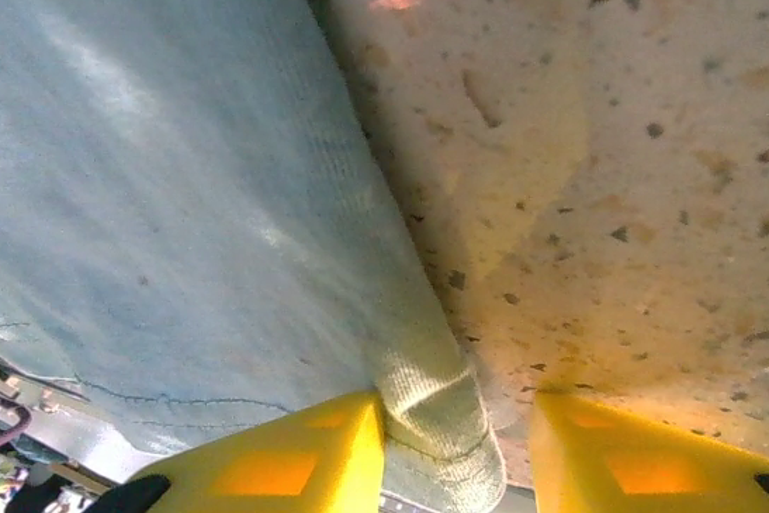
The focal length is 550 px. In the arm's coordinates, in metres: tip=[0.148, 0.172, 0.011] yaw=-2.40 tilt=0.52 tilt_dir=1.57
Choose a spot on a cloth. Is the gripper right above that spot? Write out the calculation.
Cloth: pixel (207, 262)
Going straight down, the gripper lands at: (455, 416)
Error right in the image ~ -0.043 m
Error up in the image ~ 0.023 m
Image right, in the arm's axes = (cos(yaw), sin(yaw)) = (cos(-2.40), sin(-2.40)) = (-0.737, -0.675)
Image up, in the arm's axes = (-sin(yaw), cos(yaw)) = (0.675, -0.737)
Move = error right * image right + error up * image up = -0.043 * (-0.737, -0.675) + 0.023 * (0.675, -0.737) = (0.047, 0.012) m
New position = tip + move = (0.148, 0.172) + (0.047, 0.012) = (0.195, 0.184) m
Distance to move = sqrt(0.047**2 + 0.012**2) = 0.049 m
Lined up (within 0.02 m)? 0.049 >= 0.02, so no
